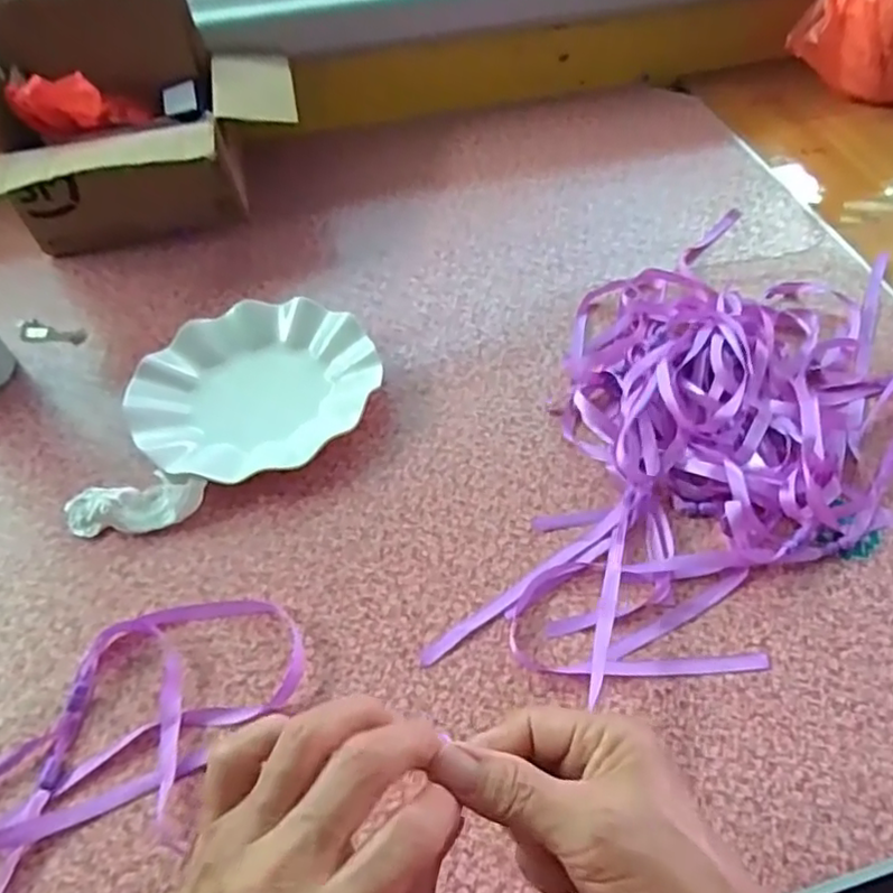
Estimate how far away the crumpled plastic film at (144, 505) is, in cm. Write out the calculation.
Endpoints: (65, 520), (207, 485)
Physical size ≈ 10.2 cm
Size in the image = √((207 − 65)² + (520 − 485)²) = 146 px
Focal length ≈ 680 px
Distance from the camera = focal length × physical size ÷ size in the image = 680 × 10.2 ÷ 146 = 47.5 cm
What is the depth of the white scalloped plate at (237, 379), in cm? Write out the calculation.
Endpoints: (127, 384), (381, 384)
Physical size ≈ 20.2 cm
Size in the image = 381 − 127 = 254 px
Distance from the camera = focal length × physical size ÷ size in the image = 680 × 20.2 ÷ 254 = 54.1 cm
